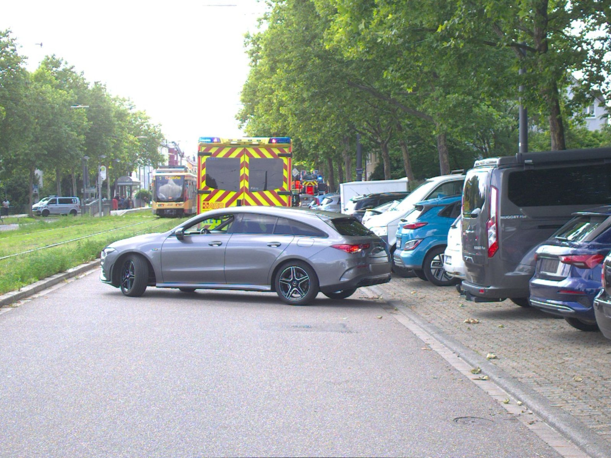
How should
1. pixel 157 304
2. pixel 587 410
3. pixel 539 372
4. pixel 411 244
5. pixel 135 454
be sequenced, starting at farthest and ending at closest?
pixel 411 244 → pixel 157 304 → pixel 539 372 → pixel 587 410 → pixel 135 454

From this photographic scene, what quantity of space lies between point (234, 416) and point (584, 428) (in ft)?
8.00

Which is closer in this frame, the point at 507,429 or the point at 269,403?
the point at 507,429

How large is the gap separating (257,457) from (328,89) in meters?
50.5

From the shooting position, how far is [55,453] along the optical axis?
313 inches

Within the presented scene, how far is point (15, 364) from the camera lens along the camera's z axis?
11.9 metres

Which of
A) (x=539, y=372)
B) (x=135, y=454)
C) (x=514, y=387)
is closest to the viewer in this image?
(x=135, y=454)

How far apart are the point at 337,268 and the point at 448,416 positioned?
943cm

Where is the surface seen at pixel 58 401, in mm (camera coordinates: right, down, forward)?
(-1904, 1319, 10086)

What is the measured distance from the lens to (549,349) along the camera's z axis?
13.3 metres

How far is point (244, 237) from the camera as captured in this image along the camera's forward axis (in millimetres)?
19525

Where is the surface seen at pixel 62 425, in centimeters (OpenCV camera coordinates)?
(-164, 132, 887)

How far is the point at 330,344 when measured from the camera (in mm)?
14084

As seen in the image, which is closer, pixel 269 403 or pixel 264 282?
pixel 269 403

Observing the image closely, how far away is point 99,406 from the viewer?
968 centimetres

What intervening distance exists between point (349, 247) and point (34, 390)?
910 cm

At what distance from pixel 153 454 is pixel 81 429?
96cm

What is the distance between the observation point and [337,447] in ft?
27.1

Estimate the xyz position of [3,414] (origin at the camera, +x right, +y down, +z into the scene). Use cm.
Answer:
(-212, 130, 921)

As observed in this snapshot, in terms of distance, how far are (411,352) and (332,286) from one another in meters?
5.59

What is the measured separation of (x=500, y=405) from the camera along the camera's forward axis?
397 inches

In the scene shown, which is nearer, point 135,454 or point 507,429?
point 135,454

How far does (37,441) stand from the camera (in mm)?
8309
